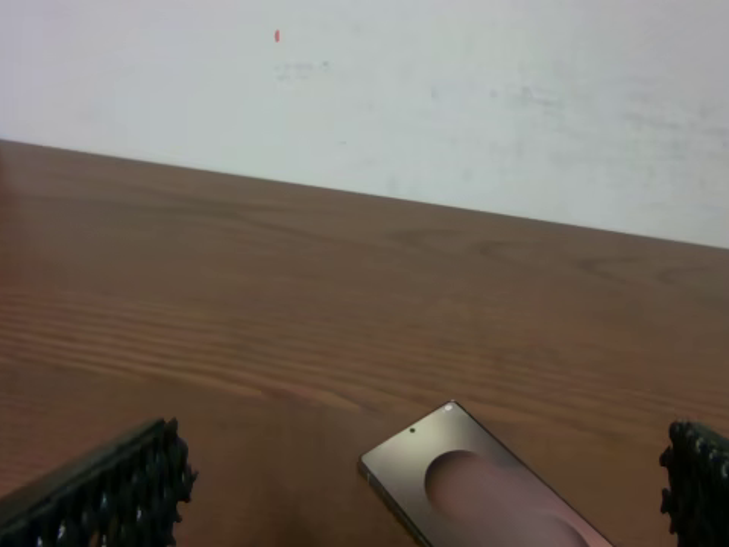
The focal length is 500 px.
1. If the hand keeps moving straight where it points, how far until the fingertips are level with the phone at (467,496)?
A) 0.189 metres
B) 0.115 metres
B) 0.115 metres
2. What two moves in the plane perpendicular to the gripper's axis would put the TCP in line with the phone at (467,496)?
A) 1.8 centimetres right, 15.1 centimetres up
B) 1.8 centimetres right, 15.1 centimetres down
B) 1.8 centimetres right, 15.1 centimetres down
